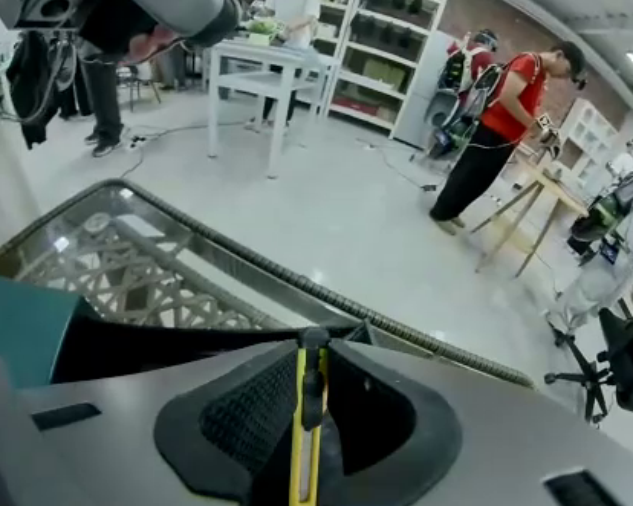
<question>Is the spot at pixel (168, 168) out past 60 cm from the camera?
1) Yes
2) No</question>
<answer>1</answer>
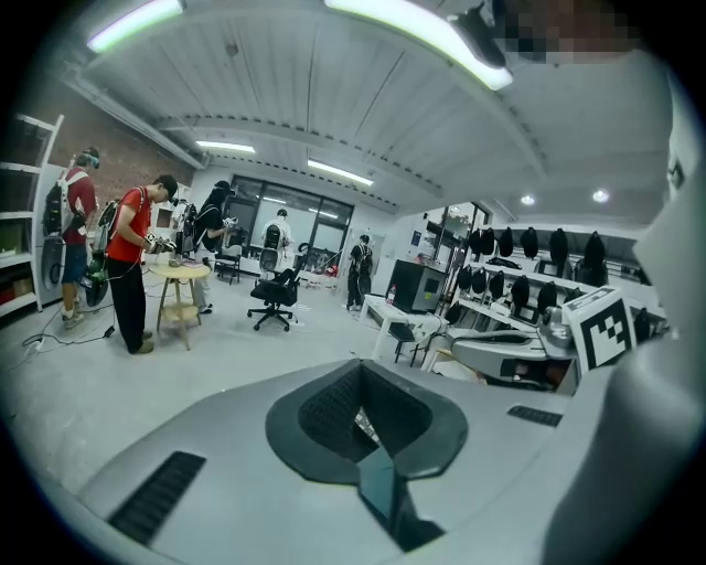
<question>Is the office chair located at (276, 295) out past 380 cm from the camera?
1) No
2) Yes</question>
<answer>1</answer>
